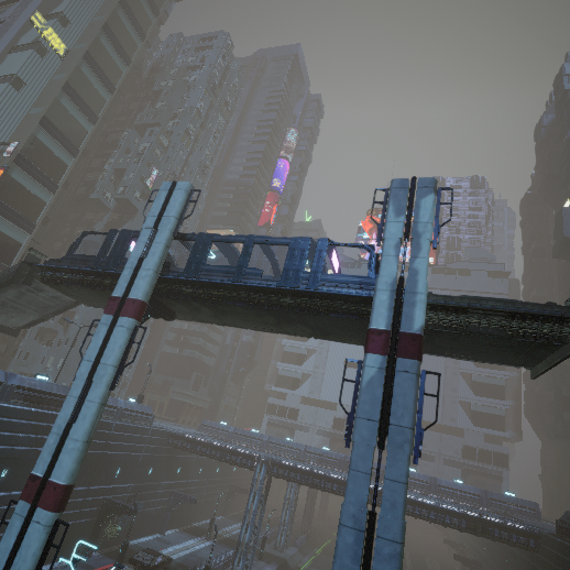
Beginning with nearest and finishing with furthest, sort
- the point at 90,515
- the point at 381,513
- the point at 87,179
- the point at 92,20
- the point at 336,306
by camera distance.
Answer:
the point at 381,513 → the point at 336,306 → the point at 90,515 → the point at 92,20 → the point at 87,179

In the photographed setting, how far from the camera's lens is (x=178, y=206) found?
69.9 feet

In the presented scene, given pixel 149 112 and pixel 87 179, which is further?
pixel 149 112

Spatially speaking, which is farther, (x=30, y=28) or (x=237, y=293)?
(x=30, y=28)

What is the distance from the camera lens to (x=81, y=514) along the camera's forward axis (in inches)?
1261

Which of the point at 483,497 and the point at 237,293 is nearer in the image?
the point at 237,293

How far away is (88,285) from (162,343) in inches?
2267

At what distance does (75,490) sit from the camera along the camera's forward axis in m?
31.2

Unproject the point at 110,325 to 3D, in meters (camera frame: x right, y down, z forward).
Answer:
(-9.10, 2.14, 18.39)

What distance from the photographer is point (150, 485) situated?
40647mm

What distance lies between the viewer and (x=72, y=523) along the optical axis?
31.1 m

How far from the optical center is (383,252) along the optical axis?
52.7 ft

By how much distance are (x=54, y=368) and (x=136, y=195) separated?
2798 centimetres

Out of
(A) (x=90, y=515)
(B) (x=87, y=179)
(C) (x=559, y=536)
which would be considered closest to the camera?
(C) (x=559, y=536)

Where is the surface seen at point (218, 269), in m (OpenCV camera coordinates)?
(-3.74, -0.85, 19.88)

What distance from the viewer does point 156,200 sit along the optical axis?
867 inches

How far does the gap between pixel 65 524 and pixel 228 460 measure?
26.9 m

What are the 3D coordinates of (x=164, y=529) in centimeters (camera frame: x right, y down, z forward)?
(-1504, 3063, 4290)

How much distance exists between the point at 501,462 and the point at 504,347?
215ft

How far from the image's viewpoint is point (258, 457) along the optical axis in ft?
127

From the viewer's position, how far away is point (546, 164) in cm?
7700

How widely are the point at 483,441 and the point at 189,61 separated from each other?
95.7 meters

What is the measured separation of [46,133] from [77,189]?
1645 cm
